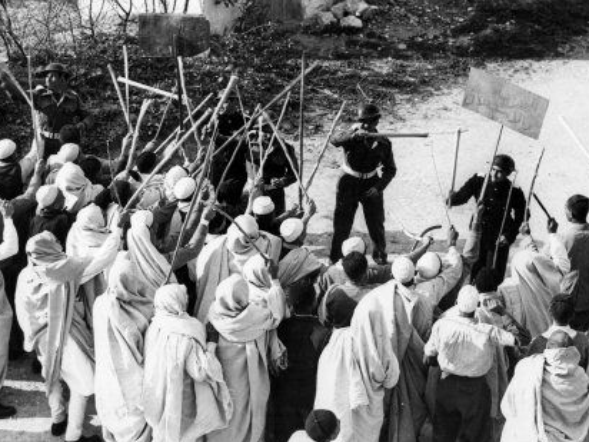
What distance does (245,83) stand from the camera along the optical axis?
486 inches

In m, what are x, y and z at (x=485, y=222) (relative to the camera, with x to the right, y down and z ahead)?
(1.66, 0.01, 8.26)

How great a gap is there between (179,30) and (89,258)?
23.6ft

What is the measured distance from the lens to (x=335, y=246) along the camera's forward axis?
9.32m

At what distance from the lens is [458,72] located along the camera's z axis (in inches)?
537

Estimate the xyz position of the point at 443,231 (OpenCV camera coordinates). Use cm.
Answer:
(158, 11, 1011)

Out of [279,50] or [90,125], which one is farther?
[279,50]

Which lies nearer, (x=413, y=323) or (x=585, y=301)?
(x=413, y=323)

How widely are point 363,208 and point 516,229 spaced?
1590 mm

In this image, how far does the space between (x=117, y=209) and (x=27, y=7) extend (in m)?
9.01

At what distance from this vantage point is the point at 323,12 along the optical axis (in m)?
15.1

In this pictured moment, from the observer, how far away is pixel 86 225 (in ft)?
22.7

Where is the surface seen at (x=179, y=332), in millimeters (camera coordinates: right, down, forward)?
(-695, 675, 5870)

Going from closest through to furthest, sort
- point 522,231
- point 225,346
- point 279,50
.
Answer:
point 225,346 → point 522,231 → point 279,50

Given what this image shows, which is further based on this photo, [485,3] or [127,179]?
[485,3]

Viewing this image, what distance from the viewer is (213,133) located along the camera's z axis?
8.75 meters

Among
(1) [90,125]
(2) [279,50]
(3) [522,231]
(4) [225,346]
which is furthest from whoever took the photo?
(2) [279,50]

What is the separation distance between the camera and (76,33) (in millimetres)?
14628

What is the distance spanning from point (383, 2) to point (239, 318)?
10.7 meters

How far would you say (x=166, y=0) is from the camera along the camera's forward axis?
46.5 ft

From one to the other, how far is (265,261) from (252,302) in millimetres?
550

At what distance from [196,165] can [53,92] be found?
2335mm

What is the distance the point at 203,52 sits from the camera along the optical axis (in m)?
13.5
